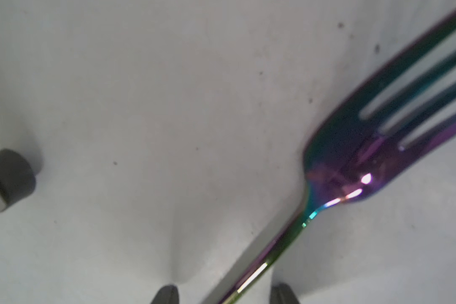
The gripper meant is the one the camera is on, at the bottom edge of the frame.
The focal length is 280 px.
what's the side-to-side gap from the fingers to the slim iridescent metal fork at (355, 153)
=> right by 1.3 in
